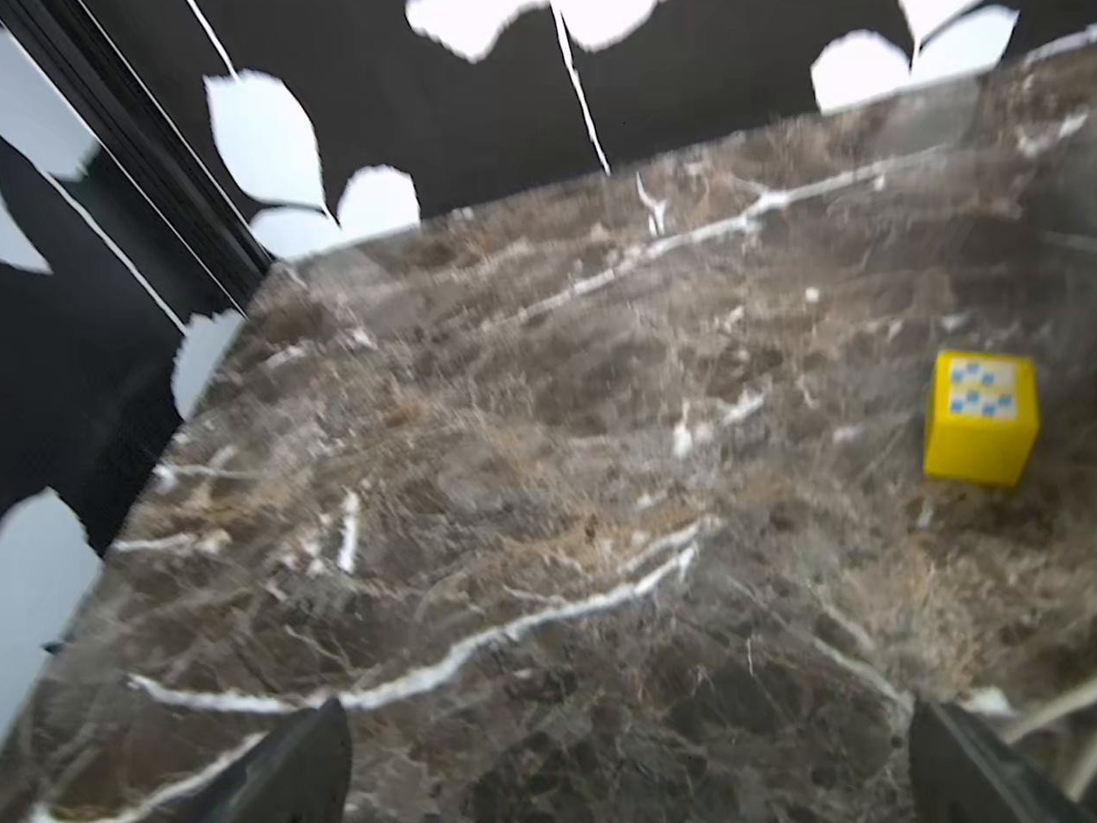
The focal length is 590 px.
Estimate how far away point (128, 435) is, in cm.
36.3
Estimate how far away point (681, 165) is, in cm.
39.8
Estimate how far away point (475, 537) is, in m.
0.236
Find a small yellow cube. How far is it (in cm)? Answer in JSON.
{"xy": [984, 408], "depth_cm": 18.6}
